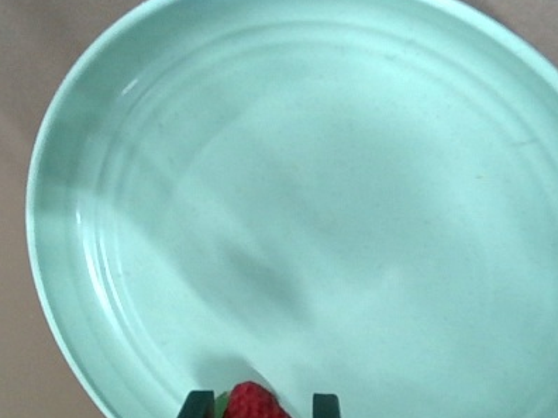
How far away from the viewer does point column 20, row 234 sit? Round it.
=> Close to 23 cm.
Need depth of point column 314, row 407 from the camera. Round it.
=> Around 15 cm.
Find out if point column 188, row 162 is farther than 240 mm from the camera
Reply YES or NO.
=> NO.
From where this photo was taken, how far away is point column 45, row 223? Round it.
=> Looks like 19 cm.
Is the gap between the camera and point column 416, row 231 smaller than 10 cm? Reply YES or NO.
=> NO.
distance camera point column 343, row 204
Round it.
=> The camera is 17 cm from point column 343, row 204.
